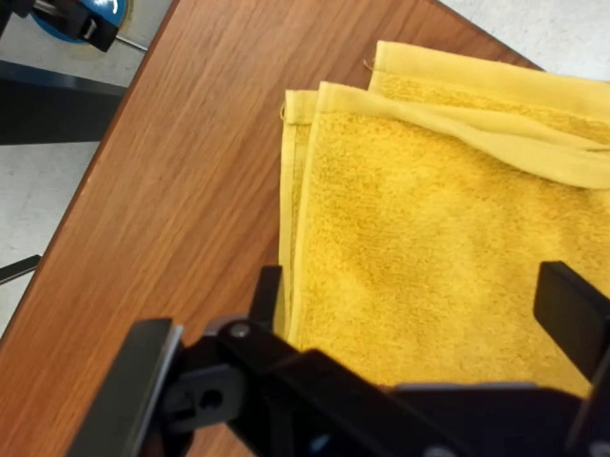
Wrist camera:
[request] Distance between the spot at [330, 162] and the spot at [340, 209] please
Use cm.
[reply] 2.6 centimetres
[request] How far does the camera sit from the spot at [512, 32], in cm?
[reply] 86.5 centimetres
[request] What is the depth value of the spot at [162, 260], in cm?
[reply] 27.8 centimetres
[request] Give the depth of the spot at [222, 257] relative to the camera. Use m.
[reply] 0.276 metres
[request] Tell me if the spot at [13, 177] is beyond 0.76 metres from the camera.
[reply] yes
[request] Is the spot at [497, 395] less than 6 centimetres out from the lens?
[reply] no
